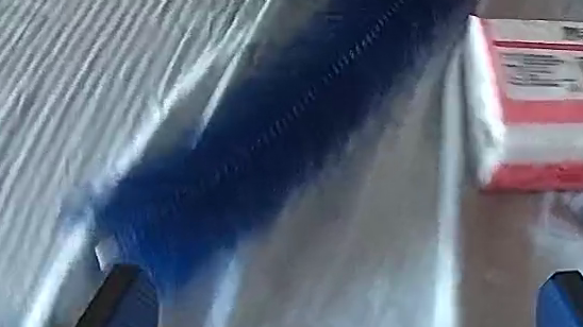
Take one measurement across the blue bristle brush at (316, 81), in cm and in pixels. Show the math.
Physical size ≈ 6.1 cm
Edges: (284, 45), (359, 129)
Size in pixels = √((359 - 284)² + (129 - 45)²) = 113 px
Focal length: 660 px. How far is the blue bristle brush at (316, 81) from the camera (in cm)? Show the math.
Depth = focal length × physical size / size in pixels = 660 × 6.1 / 113 = 35.6 cm
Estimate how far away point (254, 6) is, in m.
0.396
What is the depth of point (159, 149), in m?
0.329
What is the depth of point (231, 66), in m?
0.360
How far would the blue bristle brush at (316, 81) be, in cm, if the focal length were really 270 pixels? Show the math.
Depth = focal length × physical size / size in pixels = 270 × 6.1 / 113 = 14.6 cm
